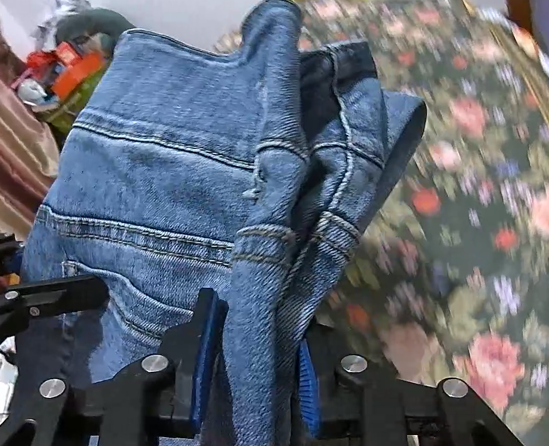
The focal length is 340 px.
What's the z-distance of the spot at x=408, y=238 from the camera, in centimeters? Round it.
Roughly 28 cm from the viewpoint.
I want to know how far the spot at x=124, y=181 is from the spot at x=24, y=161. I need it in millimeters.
Just about 1805 mm.
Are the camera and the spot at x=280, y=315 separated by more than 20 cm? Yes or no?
No.
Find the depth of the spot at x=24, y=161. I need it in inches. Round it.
55 in from the camera.
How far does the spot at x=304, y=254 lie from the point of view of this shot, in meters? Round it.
It's 0.11 m away.
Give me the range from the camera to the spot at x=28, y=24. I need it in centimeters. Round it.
142 cm.
